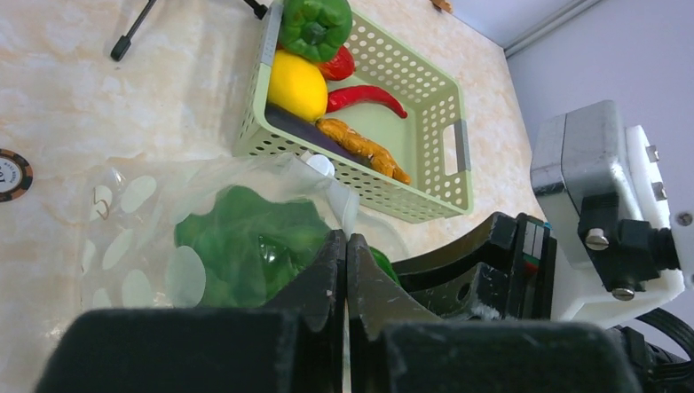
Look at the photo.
Operator: which one is more distant pixel (141, 87) or pixel (67, 267)
Robot: Pixel (141, 87)
Operator: please estimate depth for pixel (261, 326)
A rough figure will do.
Robot: About 33 mm
Operator: Of pixel (477, 203) and pixel (9, 101), which has the smaller depth?
Robot: Pixel (9, 101)
Operator: Can you see whether pixel (17, 91) or pixel (626, 64) is farther from the camera?
Robot: Pixel (626, 64)
